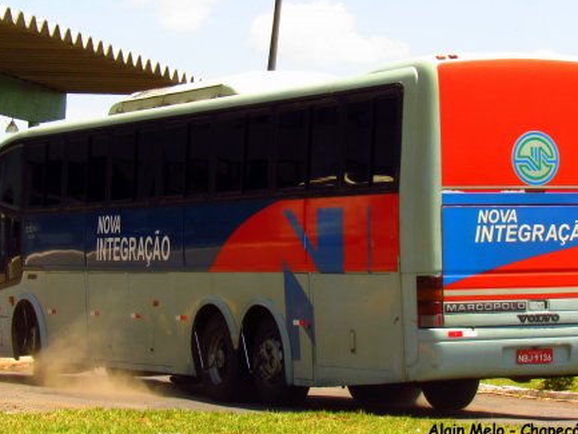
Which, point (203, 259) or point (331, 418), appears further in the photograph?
point (203, 259)

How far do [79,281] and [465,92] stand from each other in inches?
311

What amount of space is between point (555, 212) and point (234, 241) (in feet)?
13.4

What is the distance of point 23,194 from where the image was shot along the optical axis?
2305 centimetres

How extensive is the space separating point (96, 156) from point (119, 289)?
6.04 feet

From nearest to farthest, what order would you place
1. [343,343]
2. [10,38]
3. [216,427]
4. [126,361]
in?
[216,427] < [343,343] < [126,361] < [10,38]

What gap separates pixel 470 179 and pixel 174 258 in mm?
5118

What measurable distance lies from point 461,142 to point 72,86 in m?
32.8

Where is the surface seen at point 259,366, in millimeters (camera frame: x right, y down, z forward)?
(-343, 1748, 18109)

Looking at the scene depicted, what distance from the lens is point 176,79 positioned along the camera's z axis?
146 ft

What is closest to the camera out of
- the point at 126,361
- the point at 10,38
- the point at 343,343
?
the point at 343,343

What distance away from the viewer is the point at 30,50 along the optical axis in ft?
132

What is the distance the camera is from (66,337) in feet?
72.3

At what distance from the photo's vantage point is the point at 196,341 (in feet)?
63.2

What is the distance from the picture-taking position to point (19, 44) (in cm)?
3931

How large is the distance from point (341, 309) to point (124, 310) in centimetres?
501

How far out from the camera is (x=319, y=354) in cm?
1692

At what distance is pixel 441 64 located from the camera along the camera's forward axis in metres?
15.6

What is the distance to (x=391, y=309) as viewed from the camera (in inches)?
621

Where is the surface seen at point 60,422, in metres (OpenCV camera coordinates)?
(-2.08, 1.88, 14.15)

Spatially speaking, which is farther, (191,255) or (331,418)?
(191,255)

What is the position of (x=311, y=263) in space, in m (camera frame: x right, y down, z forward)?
(0.25, 0.51, 16.93)

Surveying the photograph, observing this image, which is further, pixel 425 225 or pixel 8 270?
pixel 8 270
